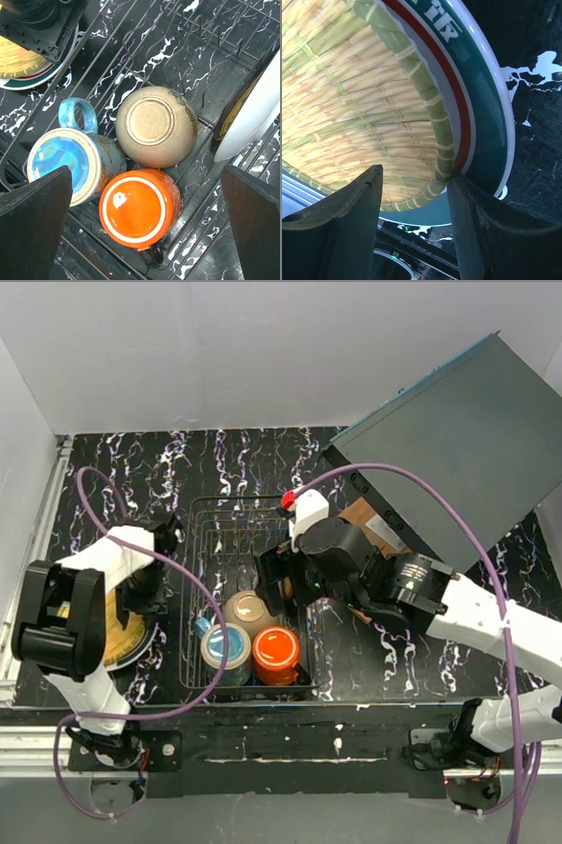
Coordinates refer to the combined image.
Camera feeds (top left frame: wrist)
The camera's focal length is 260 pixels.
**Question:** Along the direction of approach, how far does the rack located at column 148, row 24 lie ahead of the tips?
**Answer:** about 32.8 centimeters

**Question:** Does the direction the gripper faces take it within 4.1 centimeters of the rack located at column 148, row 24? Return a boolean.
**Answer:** false

